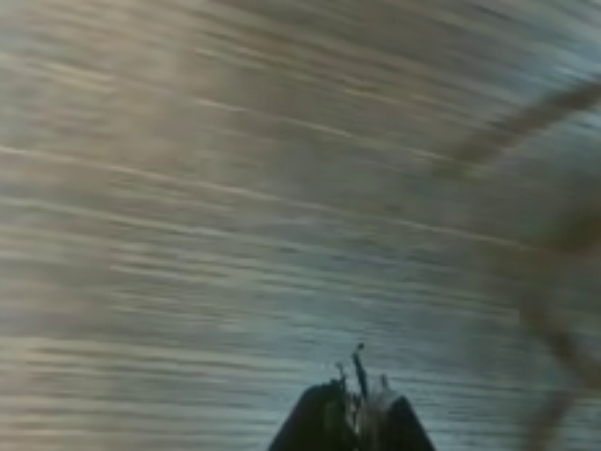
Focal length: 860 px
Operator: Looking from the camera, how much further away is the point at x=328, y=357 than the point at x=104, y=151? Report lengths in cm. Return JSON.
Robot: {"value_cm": 3.5}
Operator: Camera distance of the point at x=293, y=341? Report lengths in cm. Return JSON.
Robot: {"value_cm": 17.6}
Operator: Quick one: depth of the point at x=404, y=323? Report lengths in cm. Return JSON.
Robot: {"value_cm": 18.2}
